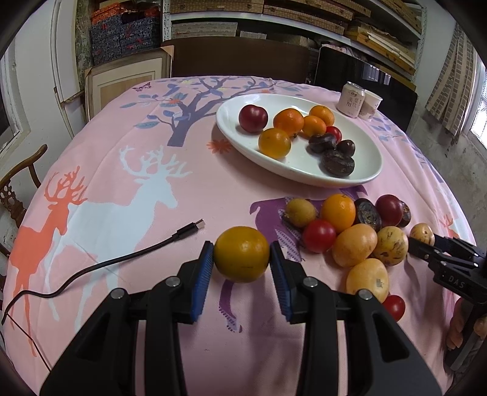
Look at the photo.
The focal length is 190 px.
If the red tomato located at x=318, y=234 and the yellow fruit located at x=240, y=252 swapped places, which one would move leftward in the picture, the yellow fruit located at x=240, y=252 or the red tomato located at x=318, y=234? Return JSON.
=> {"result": "the red tomato"}
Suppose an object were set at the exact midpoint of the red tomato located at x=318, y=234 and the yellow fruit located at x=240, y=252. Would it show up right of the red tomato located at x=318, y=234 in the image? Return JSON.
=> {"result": "no"}
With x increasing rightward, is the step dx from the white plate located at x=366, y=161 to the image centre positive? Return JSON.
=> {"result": "no"}
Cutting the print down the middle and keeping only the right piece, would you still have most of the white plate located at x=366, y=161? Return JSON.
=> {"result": "yes"}
